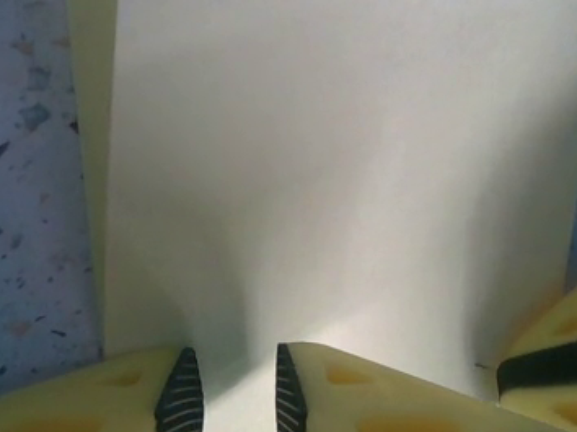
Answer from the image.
1. Can you tell me the distance from the gripper's fingers to the paper sheet near x=352, y=74 (centimetres)? Just the number.
4.7
